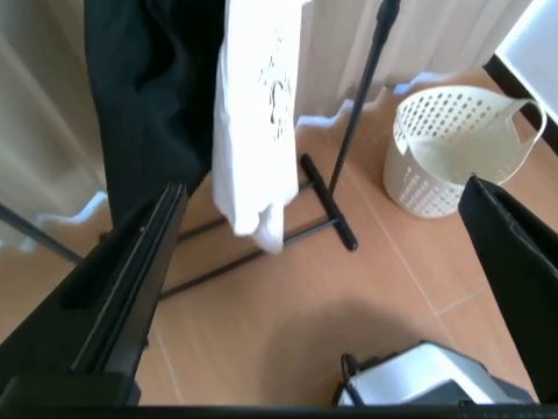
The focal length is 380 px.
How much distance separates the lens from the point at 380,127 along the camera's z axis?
149.7 cm

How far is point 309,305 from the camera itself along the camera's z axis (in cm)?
120.3

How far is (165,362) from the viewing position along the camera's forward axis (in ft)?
3.714

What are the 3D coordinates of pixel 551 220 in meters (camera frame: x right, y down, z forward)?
(1.001, 0.040, 1.325)

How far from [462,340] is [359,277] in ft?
1.226

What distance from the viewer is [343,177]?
4.567 ft

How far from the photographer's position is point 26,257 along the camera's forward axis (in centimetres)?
125.4

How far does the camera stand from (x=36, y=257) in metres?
1.254

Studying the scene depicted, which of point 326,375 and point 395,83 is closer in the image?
point 326,375

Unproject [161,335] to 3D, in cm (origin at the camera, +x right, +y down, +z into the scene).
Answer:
(-36.0, 38.6, 116.1)

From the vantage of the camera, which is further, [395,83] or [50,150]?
[395,83]

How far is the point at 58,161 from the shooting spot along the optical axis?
103.7 cm

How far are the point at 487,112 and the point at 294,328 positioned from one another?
37.40 inches

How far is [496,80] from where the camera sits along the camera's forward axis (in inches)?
64.03

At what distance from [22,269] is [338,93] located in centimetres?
122.0

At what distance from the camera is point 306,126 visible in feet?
4.855

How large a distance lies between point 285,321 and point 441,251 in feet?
1.930

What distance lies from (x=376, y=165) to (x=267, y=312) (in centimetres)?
67.5

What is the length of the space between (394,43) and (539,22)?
0.614 meters

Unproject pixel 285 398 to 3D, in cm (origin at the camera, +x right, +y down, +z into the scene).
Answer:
(2.0, 55.4, 109.6)
